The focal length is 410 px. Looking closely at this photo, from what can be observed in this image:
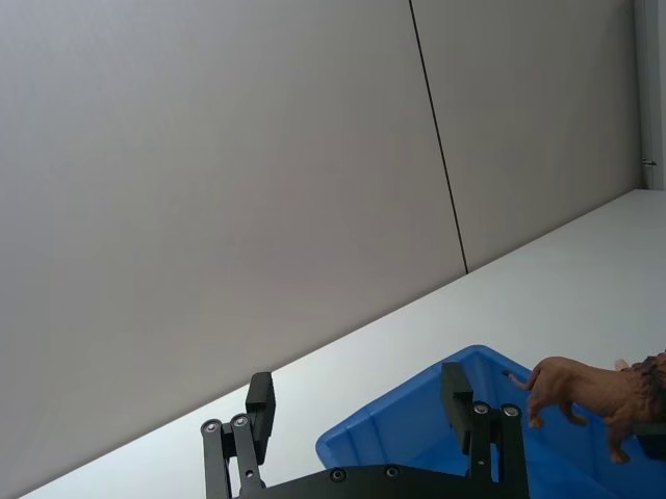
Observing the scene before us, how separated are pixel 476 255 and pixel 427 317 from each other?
0.184 metres

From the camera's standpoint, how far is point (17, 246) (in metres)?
0.460

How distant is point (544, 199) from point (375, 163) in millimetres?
382

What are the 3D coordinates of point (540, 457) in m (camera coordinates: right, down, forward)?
(0.180, 0.179, 0.350)

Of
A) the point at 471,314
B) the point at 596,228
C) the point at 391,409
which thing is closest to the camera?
the point at 391,409

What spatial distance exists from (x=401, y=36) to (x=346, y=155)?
0.639 ft

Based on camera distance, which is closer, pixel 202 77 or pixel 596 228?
pixel 202 77

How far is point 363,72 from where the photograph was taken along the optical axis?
1.889 ft

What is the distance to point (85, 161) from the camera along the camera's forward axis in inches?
18.32

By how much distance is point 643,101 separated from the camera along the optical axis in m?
0.800

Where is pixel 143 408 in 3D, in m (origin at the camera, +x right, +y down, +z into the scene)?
(-0.253, 0.210, 0.544)

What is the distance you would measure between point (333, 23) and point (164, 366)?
516mm

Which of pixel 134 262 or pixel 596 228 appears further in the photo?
pixel 596 228

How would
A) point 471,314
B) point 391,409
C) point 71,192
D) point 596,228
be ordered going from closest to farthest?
point 391,409 < point 71,192 < point 471,314 < point 596,228

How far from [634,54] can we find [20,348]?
112.7cm

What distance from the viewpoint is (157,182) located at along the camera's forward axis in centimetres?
49.6

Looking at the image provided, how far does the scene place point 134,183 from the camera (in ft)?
1.600

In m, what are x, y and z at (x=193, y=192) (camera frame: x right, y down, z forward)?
(-0.175, -0.074, 0.514)

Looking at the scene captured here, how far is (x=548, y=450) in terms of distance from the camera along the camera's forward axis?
13.85 inches

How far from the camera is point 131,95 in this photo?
18.69 inches

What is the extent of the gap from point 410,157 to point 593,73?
43.6 centimetres

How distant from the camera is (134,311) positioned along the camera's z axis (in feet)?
1.706

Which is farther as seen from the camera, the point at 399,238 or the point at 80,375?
the point at 399,238
